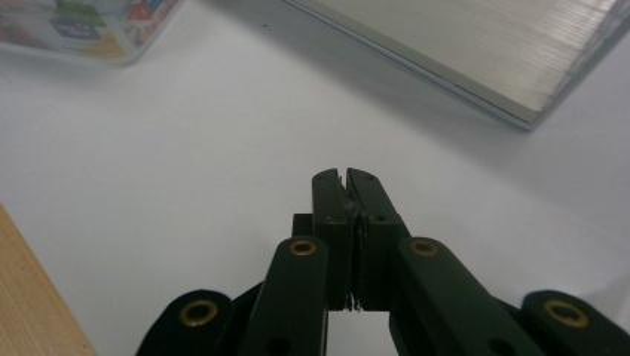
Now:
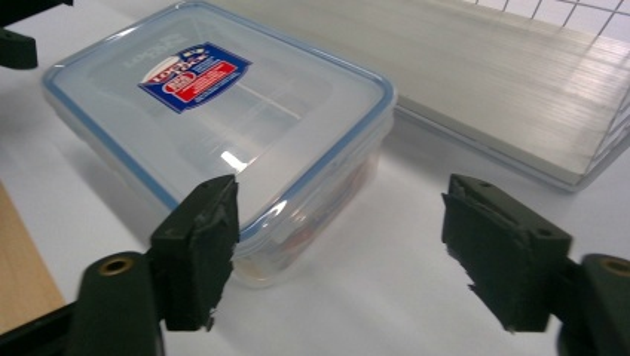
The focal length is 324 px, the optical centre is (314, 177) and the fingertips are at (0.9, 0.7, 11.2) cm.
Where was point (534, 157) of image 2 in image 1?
[496, 94]
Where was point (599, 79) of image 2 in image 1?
[571, 19]
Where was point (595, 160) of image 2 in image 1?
[552, 98]
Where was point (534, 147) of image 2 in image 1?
[498, 85]
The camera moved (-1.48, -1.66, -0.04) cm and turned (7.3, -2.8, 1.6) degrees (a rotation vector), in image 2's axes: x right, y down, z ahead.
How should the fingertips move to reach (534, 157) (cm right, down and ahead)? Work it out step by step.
Same point in image 1: (496, 94)
Lens distortion: small
Without the rotation = (496, 94) rotated by (-7.3, 2.8, -1.6) degrees = (511, 130)
Shift in y = 130 − 157 = -27 px
Pixels from centre = 130 − 177 = -47 px
Depth = (focal length × move down − pixels from centre × move ahead) ÷ shift = (324 × (-1.66) − (-47) × (-0.04)) ÷ (-27) = (-537.84 − 1.88) ÷ (-27) = -539.72 ÷ (-27) = 20.0 cm
Right of the camera = (x − centre x) × depth ÷ focal length = (534 − 314) × 20.0 ÷ 324 = 13.6 cm
Down from the camera = (y − centre y) × depth ÷ focal length = (157 − 177) × 20.0 ÷ 324 = -1.2 cm
Offset = (right, down, depth) − fingertips = (13.6, -1.2, 20.0) − (0.9, 0.7, 11.2) = (12.7, -1.9, 8.8) cm
Is that point where the fingertips would close? no
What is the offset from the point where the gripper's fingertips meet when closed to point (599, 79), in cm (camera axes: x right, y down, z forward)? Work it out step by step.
Same point in image 1: (571, 19)
Lens distortion: small
Without the rotation = (571, 19) rotated by (-7.3, 2.8, -1.6) degrees = (579, 55)
Shift in y = 55 − 79 = -24 px
Pixels from centre = 55 − 177 = -122 px
Depth = (focal length × move down − pixels from centre × move ahead) ÷ shift = (324 × (-1.66) − (-122) × (-0.04)) ÷ (-24) = (-537.84 − 4.88) ÷ (-24) = -542.72 ÷ (-24) = 22.6 cm
Right of the camera ≈ 20.1 cm
Down from the camera ≈ -6.9 cm
Offset = (right, down, depth) − fingertips = (20.1, -6.9, 22.6) − (0.9, 0.7, 11.2) = (19.2, -7.6, 11.4) cm
Is that point where the fingertips would close? no
